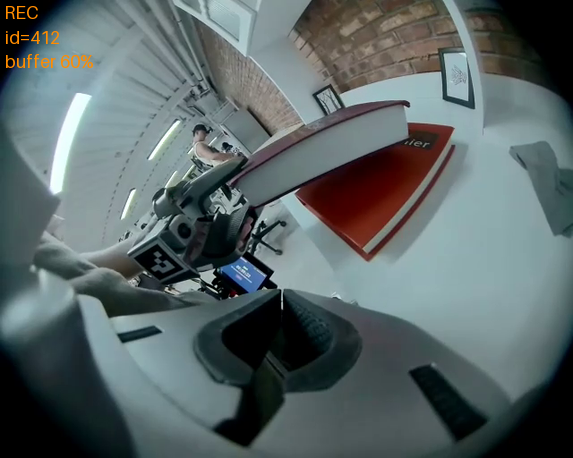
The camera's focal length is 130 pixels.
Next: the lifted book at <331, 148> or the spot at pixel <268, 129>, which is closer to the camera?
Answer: lifted book at <331, 148>
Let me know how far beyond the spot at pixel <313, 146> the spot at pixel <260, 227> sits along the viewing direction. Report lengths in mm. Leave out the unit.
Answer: 1639
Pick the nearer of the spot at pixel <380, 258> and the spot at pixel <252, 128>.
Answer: spot at pixel <380, 258>
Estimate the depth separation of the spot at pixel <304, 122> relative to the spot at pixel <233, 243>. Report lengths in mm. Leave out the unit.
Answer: 446
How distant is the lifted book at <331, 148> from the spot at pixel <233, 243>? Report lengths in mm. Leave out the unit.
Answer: 162
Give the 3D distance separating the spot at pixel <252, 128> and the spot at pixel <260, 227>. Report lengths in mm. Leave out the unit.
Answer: 1936
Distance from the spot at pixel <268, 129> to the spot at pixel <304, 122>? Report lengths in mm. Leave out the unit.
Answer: 2122
